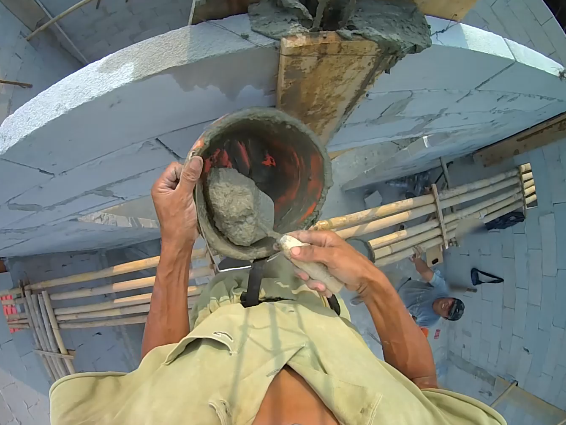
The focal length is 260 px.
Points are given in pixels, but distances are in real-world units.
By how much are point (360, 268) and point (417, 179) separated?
326.0cm

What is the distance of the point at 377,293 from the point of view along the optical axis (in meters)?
0.362

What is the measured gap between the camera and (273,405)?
183mm

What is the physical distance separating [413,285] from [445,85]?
195.1 cm

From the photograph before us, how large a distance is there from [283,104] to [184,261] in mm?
310

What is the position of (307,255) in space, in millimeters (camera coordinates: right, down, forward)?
(34, 59, 361)

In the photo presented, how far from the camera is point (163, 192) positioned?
1.104 ft

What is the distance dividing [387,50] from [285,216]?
34.3cm

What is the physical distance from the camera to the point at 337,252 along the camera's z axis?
35.1 cm

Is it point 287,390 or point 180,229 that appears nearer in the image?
point 287,390

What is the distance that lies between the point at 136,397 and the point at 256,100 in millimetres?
472

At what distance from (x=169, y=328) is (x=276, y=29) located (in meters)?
0.457

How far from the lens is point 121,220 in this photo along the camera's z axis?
4.749ft

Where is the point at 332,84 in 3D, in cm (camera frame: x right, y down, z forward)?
(8.5, -21.2, 39.0)

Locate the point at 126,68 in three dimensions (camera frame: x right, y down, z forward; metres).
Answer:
(-0.207, -0.196, 0.265)

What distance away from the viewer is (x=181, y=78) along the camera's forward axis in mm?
303

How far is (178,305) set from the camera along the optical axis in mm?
361

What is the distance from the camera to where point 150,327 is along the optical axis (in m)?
0.341

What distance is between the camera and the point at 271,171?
1.795 feet
